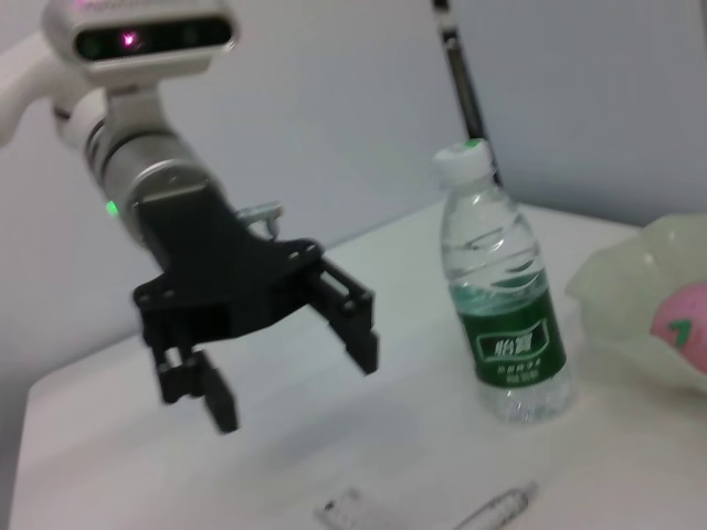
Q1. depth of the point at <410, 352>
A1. about 55.8 cm

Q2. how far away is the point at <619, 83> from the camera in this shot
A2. about 63.0 cm

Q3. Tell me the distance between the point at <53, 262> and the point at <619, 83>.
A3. about 62.7 cm

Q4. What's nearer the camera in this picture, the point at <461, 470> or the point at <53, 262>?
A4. the point at <461, 470>

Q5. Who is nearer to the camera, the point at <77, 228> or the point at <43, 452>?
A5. the point at <43, 452>

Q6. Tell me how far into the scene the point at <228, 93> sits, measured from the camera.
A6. about 79.6 cm

